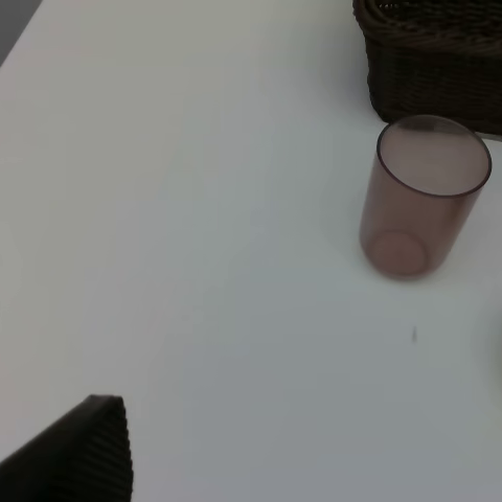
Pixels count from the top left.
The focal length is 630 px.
(1) In the camera view, which horizontal direction from the mauve cup is the gripper in?
Solution: left
(2) Is it true that advancing the gripper 40 cm would make its fingertips overshoot the mauve cup?
Solution: Yep.
